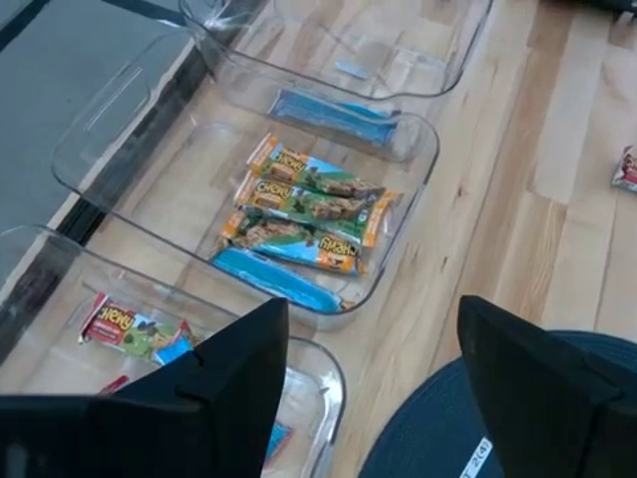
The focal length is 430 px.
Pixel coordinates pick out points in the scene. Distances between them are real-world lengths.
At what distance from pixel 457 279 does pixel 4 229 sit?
1.52m

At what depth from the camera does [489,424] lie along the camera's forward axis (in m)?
0.09

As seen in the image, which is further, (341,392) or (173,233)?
(173,233)

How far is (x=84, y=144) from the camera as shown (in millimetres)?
382

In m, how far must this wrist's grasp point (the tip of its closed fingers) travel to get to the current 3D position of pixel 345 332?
0.26

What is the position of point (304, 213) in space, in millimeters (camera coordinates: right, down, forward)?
(-12, -23, 383)

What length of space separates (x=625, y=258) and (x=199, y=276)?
15.48 inches

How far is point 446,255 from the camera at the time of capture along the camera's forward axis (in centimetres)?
39.1

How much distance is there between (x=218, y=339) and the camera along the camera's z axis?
0.08 metres

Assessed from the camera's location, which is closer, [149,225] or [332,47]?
[149,225]

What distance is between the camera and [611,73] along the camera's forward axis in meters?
0.48

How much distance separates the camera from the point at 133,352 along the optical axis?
13.60 inches

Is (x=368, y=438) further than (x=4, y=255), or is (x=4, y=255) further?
(x=4, y=255)

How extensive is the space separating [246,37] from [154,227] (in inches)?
10.02

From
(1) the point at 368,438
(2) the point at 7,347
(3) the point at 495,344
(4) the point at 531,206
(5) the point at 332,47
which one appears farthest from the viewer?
(5) the point at 332,47

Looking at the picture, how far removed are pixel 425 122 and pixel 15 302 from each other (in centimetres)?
41.6

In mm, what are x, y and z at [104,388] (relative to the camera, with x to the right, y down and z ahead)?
(-171, 119, 347)

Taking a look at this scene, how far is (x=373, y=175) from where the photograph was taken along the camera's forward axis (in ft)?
1.40

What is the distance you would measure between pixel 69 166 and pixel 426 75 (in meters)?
0.37

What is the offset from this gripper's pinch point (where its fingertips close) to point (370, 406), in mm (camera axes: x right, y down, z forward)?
(27, 114, 231)

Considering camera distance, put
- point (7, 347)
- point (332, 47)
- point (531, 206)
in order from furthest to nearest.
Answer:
point (332, 47)
point (531, 206)
point (7, 347)

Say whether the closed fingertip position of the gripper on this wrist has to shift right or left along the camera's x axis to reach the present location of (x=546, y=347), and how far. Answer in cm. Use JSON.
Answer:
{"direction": "right", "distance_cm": 2.5}

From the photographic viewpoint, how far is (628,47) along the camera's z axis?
49.5cm

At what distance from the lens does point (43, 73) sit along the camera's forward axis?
1.66 meters

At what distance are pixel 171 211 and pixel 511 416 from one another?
384 millimetres

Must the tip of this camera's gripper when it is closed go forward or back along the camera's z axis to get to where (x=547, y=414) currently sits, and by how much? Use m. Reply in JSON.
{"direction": "back", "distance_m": 0.042}

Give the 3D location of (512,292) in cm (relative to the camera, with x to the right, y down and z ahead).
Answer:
(17.4, 4.8, 37.5)
